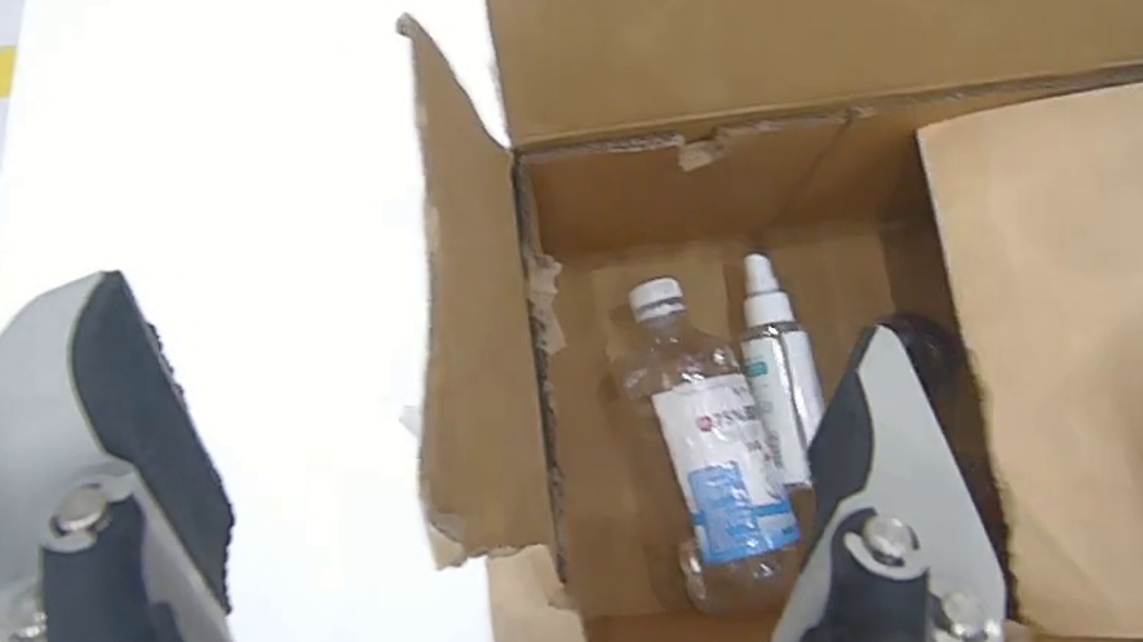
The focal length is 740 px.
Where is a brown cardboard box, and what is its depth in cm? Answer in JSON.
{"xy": [888, 42], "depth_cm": 29.7}
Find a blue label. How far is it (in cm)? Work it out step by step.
Pixel: (730, 527)
Edge pixels: (734, 464), (752, 556)
Span in the image = √((752 − 734)² + (556 − 464)²) = 94 px
Physical span ≈ 4.6 cm
Depth = focal length × physical span ÷ span in the image = 740 × 4.6 ÷ 94 = 36.2 cm
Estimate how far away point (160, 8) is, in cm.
55.1
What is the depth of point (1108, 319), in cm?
27.9
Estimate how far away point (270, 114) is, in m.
0.522
